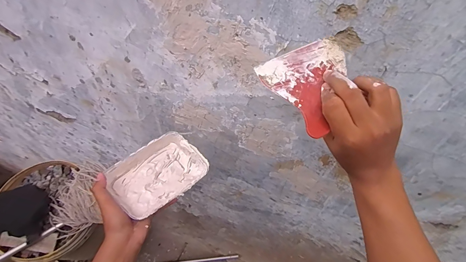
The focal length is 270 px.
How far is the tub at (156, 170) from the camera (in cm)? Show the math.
Endpoints: (115, 201), (197, 149)
Real size ≈ 18.5 cm
Size in pixels = sqrt((197 - 115)^2 + (201 - 149)^2) = 97 px
Distance = focal length * real size / size in pixels = 270 * 18.5 / 97 = 51.5 cm
